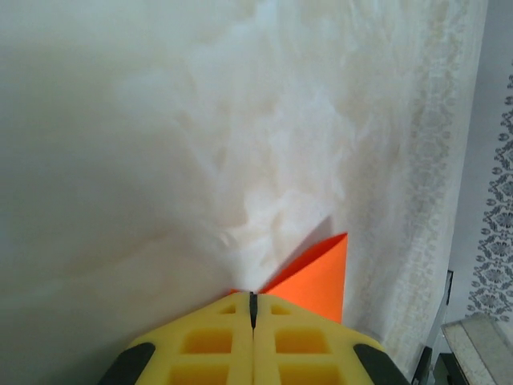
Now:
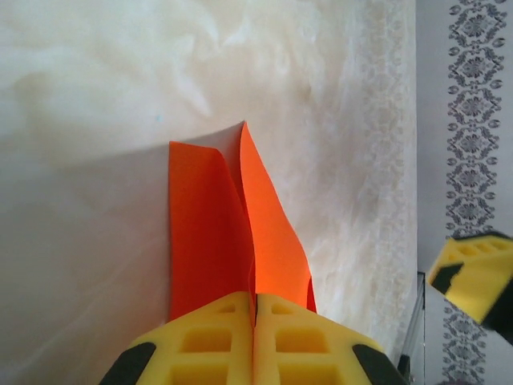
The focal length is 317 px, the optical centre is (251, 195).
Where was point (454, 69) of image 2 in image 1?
out of view
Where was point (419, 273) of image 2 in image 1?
[449, 271]
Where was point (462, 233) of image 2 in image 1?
[496, 238]
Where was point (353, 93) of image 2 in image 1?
[425, 133]
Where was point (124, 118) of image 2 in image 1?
[307, 222]
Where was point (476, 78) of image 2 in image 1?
out of view
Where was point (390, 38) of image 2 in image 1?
[460, 63]
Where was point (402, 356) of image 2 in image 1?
[425, 348]
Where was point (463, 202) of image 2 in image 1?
[503, 209]
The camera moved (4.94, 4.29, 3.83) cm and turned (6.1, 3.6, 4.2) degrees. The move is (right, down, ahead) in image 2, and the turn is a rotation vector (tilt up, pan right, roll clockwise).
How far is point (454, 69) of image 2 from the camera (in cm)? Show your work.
In image 1: out of view, so can't triangulate
Depth ≈ 50.1 cm
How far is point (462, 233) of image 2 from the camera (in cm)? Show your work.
In image 1: (496, 238)
Lens distortion: small
Corrected for the turn = (496, 238) rotated by (-6.1, -3.6, -4.2) degrees = (473, 253)
Shift in y = 253 - 233 = 20 px
Pixels from centre = 253 - 195 = 58 px
Depth = (focal length * move down - pixels from centre * move ahead) / shift = (317 * 4.29 - 58 * 3.83) / 20 = (1359.93 - 222.14) / 20 = 1137.79 / 20 = 56.9 cm
